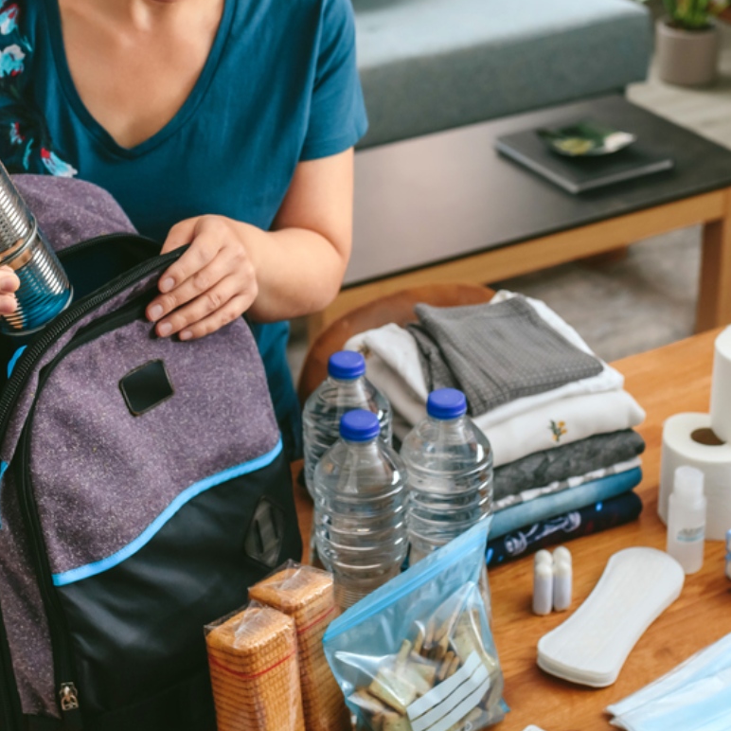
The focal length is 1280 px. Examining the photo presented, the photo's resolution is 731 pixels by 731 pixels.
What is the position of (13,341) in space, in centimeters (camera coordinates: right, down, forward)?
(-24, -2, 87)

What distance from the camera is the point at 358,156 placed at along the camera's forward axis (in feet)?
9.02

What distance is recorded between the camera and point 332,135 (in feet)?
3.82

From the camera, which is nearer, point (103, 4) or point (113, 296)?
point (113, 296)

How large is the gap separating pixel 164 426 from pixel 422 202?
1687 mm

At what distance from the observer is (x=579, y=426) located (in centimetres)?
117

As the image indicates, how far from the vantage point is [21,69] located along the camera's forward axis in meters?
1.08

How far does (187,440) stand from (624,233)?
5.75ft

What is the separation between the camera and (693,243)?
126 inches

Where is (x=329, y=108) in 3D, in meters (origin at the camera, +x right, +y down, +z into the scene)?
(-0.03, -0.23, 1.15)

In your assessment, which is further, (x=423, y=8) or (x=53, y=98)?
(x=423, y=8)

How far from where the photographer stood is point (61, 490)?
0.82 meters

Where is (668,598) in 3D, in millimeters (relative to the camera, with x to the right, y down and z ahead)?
(252, 194, 1102)

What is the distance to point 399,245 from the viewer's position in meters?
2.38

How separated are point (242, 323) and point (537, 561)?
0.32m

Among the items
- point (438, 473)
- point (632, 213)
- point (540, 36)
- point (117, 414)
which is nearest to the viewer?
point (117, 414)

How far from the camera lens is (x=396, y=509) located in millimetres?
1023

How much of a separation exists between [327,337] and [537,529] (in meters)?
0.37

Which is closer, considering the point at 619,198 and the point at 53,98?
the point at 53,98

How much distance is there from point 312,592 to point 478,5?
3014 millimetres

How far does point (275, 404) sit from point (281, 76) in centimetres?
33

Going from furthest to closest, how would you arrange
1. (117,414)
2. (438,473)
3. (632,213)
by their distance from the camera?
(632,213)
(438,473)
(117,414)

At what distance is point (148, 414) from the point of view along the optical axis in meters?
0.90
